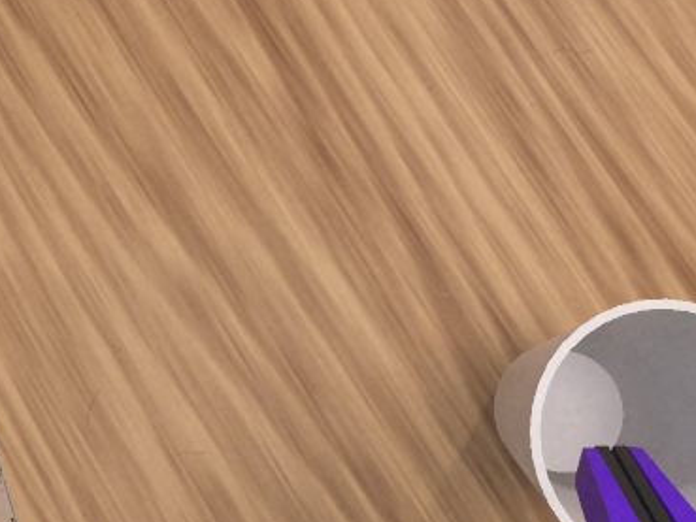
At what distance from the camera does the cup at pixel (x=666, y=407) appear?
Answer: 26.8 centimetres
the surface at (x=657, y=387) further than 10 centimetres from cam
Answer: yes
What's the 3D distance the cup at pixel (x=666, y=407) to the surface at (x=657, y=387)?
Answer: 0.8 centimetres
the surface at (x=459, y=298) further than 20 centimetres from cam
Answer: yes
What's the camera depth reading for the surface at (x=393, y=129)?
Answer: 31.6 centimetres
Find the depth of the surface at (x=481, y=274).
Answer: 30.8 centimetres
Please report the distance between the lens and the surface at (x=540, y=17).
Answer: 32.6 centimetres
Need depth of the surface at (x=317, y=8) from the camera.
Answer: 32.3 centimetres
